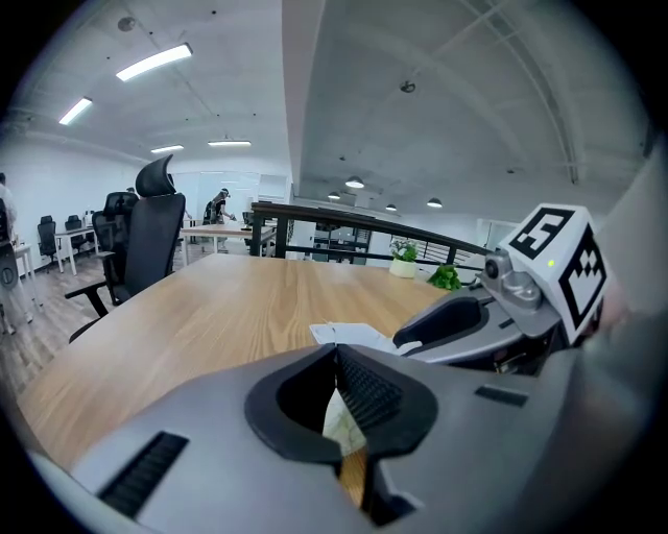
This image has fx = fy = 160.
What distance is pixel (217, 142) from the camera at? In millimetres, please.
about 3015mm
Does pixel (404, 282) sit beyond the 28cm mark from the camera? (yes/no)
yes
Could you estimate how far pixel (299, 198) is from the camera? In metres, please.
about 6.793m
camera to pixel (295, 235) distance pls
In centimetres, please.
about 720.4cm
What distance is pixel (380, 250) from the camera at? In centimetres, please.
about 783.0cm
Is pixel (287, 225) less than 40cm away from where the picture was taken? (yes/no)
no
